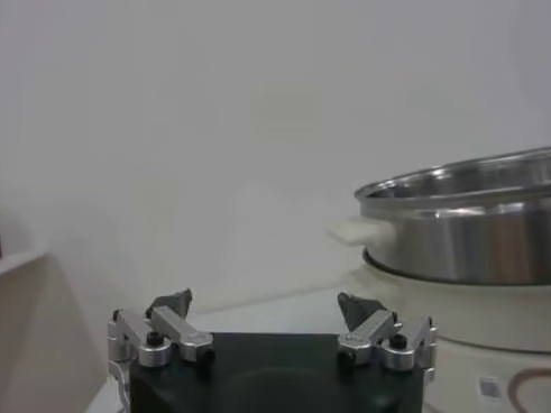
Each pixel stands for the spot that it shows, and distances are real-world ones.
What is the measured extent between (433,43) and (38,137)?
0.794 meters

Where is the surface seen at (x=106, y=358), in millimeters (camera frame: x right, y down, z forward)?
(-371, 332, 780)

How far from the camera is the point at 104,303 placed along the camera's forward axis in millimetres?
762

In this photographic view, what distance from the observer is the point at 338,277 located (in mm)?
777

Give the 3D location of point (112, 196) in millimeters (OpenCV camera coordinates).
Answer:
(-332, -19, 731)

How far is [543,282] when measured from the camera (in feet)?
0.901

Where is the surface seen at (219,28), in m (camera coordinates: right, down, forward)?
(-0.108, -0.338, 0.695)

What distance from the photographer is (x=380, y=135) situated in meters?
0.738

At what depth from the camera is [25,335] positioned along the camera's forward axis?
0.762m

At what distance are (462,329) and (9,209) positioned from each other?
32.34 inches

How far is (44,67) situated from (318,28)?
0.536m

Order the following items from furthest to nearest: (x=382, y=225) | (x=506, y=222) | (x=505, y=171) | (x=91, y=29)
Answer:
(x=91, y=29) → (x=505, y=171) → (x=382, y=225) → (x=506, y=222)

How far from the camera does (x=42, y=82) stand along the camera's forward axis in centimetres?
69.3

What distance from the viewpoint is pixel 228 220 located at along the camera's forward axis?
2.459ft

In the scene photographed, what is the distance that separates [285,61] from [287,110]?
3.64 inches

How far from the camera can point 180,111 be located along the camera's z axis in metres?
0.714

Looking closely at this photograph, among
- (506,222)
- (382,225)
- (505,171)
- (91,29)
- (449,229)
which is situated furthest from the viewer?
(91,29)

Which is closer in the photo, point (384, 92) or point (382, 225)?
point (382, 225)

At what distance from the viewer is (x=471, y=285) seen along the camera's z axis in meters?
0.302

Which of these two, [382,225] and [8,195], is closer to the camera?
[382,225]

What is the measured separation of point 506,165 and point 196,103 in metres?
0.525

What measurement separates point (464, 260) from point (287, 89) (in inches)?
20.10

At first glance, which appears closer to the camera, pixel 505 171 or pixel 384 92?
pixel 505 171
